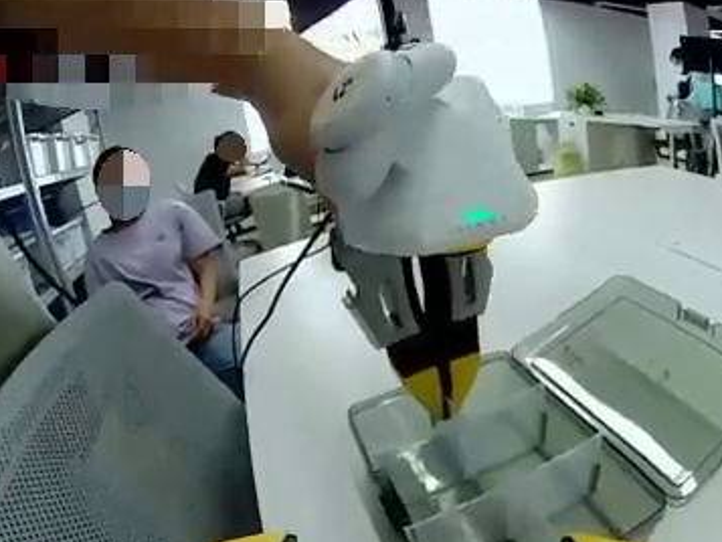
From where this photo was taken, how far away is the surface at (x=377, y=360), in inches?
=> 15.5 inches.
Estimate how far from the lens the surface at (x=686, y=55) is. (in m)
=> 2.562 metres.
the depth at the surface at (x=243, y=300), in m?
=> 0.637 metres.
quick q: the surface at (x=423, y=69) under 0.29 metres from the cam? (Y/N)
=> Y.
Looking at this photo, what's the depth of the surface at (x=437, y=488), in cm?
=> 23.6 centimetres.
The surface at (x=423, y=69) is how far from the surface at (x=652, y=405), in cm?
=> 22.0 centimetres.
